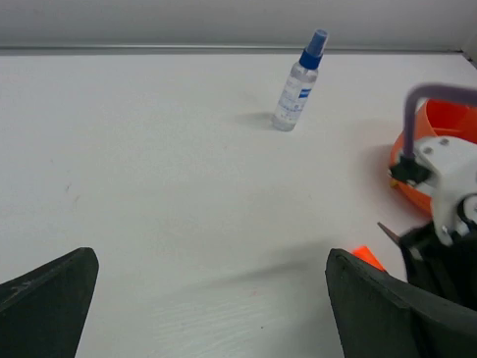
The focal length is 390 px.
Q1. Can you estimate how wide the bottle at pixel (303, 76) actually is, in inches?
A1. About 1.1 in across.

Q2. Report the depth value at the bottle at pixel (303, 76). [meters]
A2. Its depth is about 0.429 m.

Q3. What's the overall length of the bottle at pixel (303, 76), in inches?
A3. I'd say 5.0 in.

